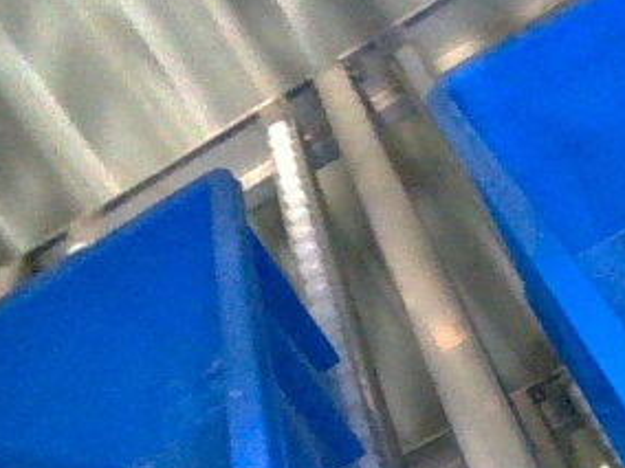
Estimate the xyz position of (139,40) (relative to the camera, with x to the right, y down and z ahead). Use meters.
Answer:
(-0.198, -0.220, 1.073)

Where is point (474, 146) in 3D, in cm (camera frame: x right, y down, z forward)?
(9.1, -4.8, 50.0)

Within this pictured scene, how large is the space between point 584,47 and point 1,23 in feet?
2.403

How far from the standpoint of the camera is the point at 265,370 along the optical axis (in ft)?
1.535

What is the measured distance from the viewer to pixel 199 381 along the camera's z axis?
2.245ft

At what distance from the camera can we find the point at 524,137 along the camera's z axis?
59.6 centimetres

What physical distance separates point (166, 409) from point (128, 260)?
12.8 cm

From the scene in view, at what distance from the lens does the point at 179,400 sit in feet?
2.257

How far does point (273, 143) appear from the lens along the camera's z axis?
974 millimetres

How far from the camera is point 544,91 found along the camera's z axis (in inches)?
22.99

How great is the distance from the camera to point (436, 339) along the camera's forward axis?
0.554 meters

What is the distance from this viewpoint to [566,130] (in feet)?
1.951

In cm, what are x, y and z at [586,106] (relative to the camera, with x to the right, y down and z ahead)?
(18.2, -8.4, 58.9)

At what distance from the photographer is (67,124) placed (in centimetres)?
110.1
